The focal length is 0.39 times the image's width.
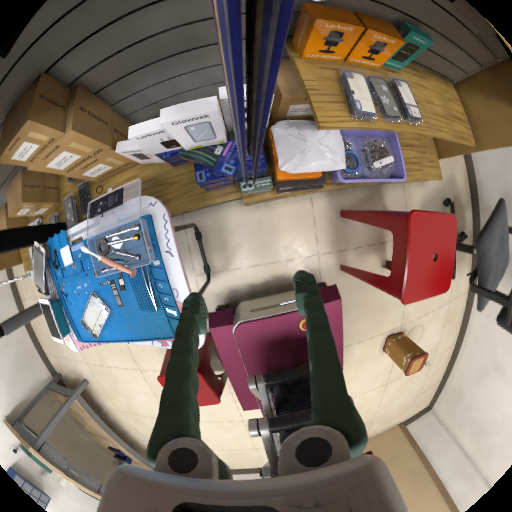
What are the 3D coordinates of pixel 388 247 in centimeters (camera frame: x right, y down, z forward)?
(69.3, -4.4, 88.2)

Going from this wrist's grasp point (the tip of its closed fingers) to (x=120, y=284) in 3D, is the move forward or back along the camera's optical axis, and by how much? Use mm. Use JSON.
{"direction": "forward", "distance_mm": 235}

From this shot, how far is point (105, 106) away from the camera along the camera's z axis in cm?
37.9

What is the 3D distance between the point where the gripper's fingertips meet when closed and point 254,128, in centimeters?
19.0

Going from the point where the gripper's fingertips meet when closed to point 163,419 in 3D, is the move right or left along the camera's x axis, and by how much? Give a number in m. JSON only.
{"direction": "left", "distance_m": 0.026}

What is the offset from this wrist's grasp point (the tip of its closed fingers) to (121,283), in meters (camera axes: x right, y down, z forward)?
(-0.321, 0.033, 0.234)

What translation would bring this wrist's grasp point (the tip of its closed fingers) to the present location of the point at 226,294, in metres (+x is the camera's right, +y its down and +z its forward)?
(-0.129, 0.142, 0.725)

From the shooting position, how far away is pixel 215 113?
1.009 feet

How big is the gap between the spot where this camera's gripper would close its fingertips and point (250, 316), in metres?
0.53

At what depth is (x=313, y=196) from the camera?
2.707 feet

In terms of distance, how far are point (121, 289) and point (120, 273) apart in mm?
41

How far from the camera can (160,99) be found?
49.8cm

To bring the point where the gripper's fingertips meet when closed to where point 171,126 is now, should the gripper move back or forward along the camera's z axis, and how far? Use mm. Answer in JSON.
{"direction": "forward", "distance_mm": 149}

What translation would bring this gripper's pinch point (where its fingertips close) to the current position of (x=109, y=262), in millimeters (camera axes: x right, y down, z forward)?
(-317, -20, 186)

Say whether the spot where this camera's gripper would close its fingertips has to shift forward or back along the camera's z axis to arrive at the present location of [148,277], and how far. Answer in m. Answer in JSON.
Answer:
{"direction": "forward", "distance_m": 0.238}

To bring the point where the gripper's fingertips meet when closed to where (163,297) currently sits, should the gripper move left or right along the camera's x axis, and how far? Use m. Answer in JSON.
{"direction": "left", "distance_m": 0.207}

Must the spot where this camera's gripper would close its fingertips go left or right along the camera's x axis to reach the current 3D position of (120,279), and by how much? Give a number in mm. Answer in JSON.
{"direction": "left", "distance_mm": 322}

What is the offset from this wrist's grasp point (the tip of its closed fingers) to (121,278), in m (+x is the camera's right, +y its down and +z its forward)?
(-0.318, 0.020, 0.233)
